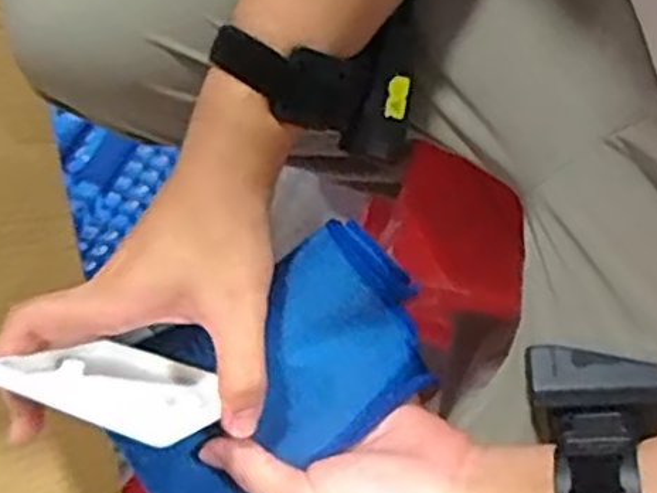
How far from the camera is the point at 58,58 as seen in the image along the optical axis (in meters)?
0.443

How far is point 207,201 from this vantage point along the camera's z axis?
1.236 feet

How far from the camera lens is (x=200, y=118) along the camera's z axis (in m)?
0.389

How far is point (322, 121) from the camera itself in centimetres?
40.4

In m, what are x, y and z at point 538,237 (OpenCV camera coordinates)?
(0.112, -0.005, 0.435)

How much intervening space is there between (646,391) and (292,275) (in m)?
0.176

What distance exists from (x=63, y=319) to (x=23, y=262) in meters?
0.170

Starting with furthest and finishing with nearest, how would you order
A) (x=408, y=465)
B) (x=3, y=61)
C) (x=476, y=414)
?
(x=3, y=61)
(x=476, y=414)
(x=408, y=465)

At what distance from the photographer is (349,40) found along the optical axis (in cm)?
37.7

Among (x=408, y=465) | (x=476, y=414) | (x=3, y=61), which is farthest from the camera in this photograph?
(x=3, y=61)

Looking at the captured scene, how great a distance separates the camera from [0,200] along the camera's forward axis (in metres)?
0.525

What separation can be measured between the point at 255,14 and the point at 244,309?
132mm

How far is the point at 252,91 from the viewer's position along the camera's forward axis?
37.3 cm

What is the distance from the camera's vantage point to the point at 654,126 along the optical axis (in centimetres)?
39.0

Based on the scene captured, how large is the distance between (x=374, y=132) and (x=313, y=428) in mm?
145

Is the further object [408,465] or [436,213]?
[436,213]

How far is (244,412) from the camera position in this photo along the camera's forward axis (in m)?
0.380

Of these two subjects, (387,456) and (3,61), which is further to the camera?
(3,61)

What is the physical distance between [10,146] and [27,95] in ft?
0.122

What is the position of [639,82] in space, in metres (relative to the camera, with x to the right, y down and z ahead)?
(0.154, -0.081, 0.393)

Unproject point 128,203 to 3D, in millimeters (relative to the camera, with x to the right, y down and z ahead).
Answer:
(-208, -48, 893)

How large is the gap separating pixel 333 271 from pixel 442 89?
0.110 metres
